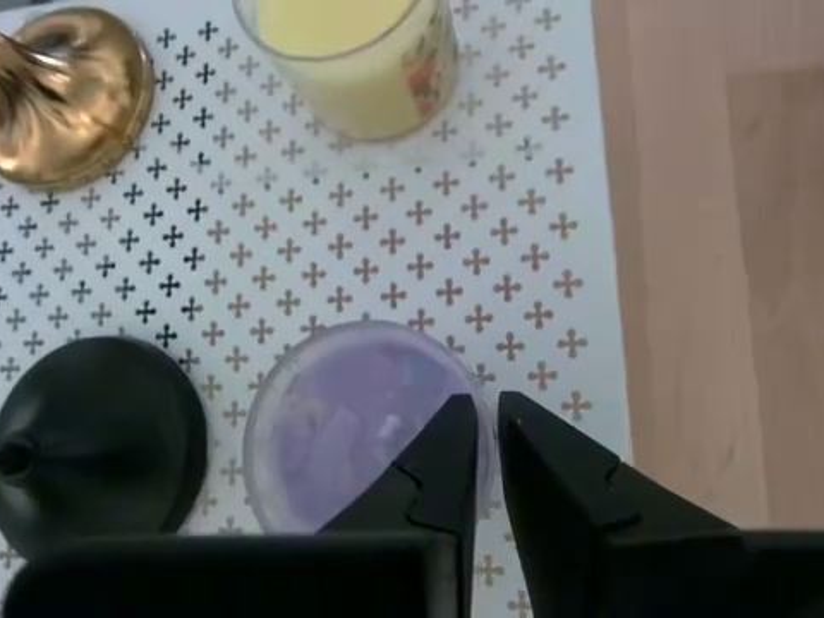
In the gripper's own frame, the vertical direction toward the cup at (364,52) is up.
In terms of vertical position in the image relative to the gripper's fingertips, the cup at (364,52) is further up.
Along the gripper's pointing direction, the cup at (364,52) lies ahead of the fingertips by 4 centimeters.
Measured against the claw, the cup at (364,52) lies left.
